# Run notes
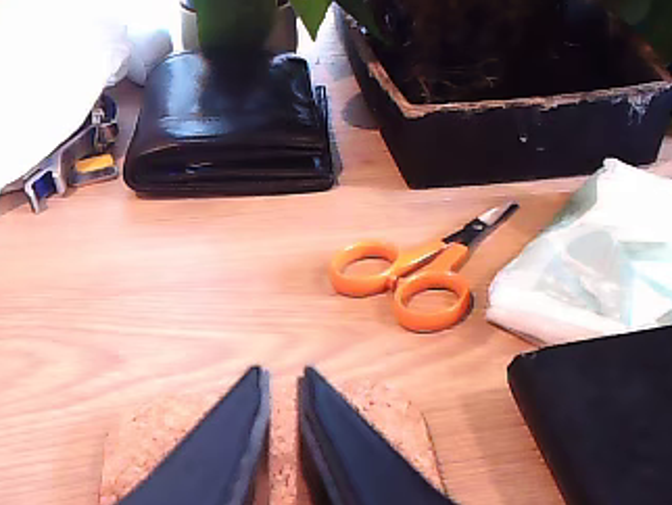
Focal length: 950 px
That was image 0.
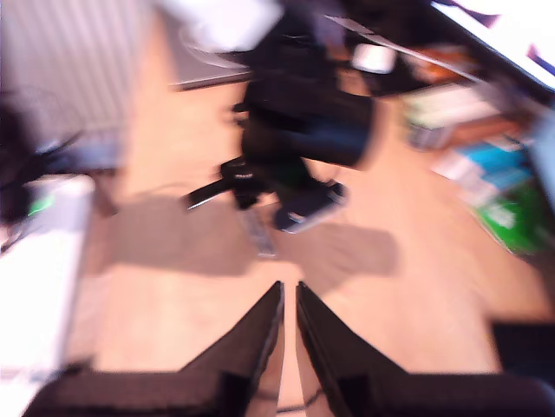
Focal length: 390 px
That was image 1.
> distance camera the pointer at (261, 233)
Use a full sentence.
Seen from the camera, the pointer at (261, 233) lies at a depth of 52 centimeters.
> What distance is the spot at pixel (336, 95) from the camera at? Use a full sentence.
The distance between the lens and the spot at pixel (336, 95) is 30 centimeters.
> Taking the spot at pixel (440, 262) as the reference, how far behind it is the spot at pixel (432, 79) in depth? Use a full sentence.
From the viewpoint, the spot at pixel (432, 79) is farther than the spot at pixel (440, 262) by approximately 18 centimeters.
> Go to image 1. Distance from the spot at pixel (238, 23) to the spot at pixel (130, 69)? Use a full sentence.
The spot at pixel (130, 69) and the spot at pixel (238, 23) are 106 centimeters apart.
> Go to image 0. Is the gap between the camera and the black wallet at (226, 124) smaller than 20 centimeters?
no
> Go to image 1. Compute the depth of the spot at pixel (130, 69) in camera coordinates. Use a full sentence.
The spot at pixel (130, 69) appears at a camera distance of 118 centimeters.
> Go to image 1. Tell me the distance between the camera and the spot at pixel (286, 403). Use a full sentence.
From where the picture was taken, the spot at pixel (286, 403) is about 41 centimeters away.
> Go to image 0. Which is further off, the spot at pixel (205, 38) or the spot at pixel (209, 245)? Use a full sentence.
Seen from the camera, of the spot at pixel (205, 38) and the spot at pixel (209, 245) the further one is the spot at pixel (205, 38).
